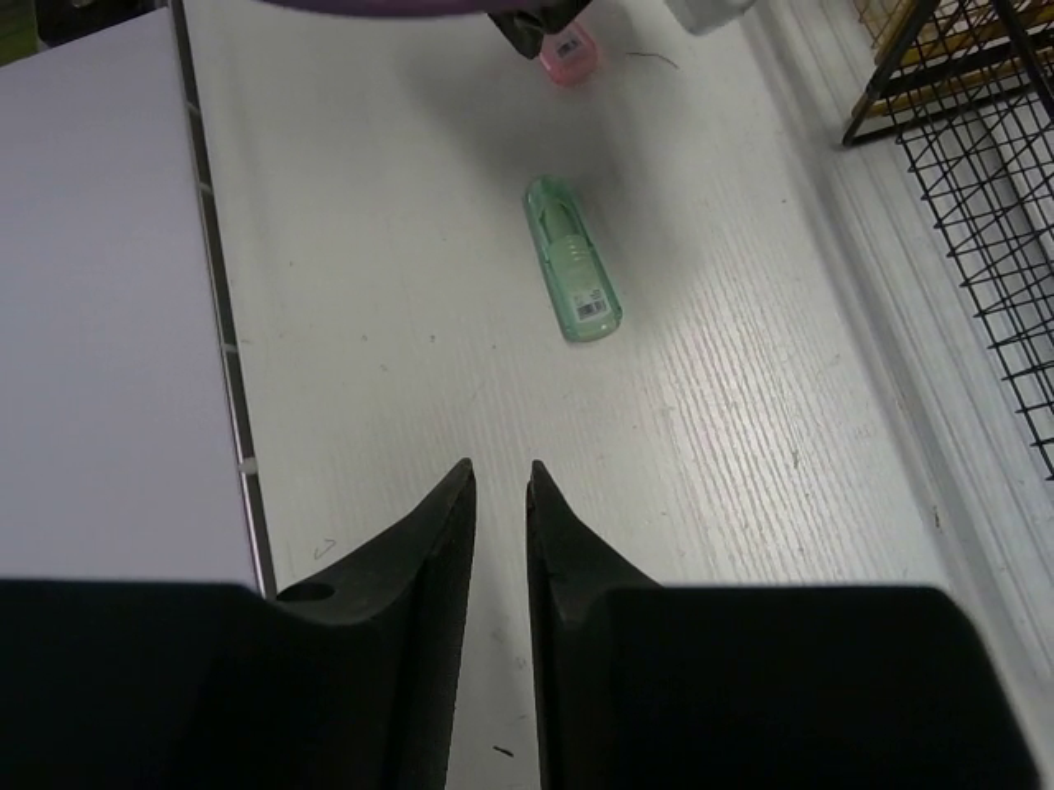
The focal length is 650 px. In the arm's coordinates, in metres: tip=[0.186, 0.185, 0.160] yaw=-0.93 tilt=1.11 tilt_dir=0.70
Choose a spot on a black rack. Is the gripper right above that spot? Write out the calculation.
Black rack: at (960, 83)
Spot straight below the gripper: (556, 510)
Gap right in the picture: about 0.186 m
Gap up in the picture: about 0.189 m
Picture right, in the arm's axes = (cos(yaw), sin(yaw)) = (cos(-0.93), sin(-0.93)) = (0.598, -0.802)
Picture up, in the arm's axes = (-sin(yaw), cos(yaw)) = (0.802, 0.598)
Move = gap right * picture right + gap up * picture up = 0.186 * (0.598, -0.802) + 0.189 * (0.802, 0.598) = (0.263, -0.036) m
New position = tip + move = (0.186, 0.185) + (0.263, -0.036) = (0.449, 0.149) m
Distance to move = sqrt(0.263^2 + (-0.036)^2) = 0.265 m
Lined up (within 0.02 m)? 0.265 >= 0.02, so no
